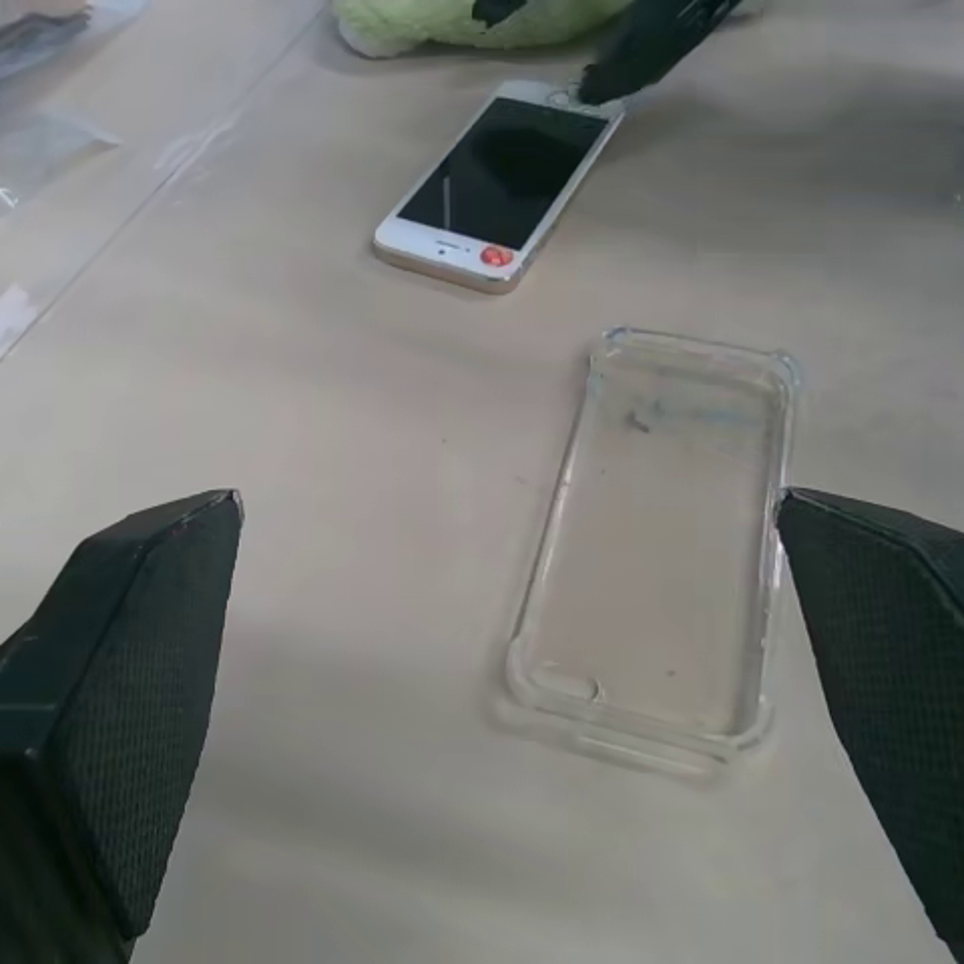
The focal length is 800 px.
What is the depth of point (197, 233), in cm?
29.5
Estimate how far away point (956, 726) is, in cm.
6.6
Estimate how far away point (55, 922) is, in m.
0.06
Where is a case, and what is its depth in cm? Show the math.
Pixel: (659, 545)
Opposite edges: (543, 531), (777, 571)
Apparent size = sqrt((777 - 543)**2 + (571 - 531)**2) = 237 px
Real size ~ 6.0 cm
Distance = focal length * real size / apparent size = 800 * 6.0 / 237 = 20.3 cm
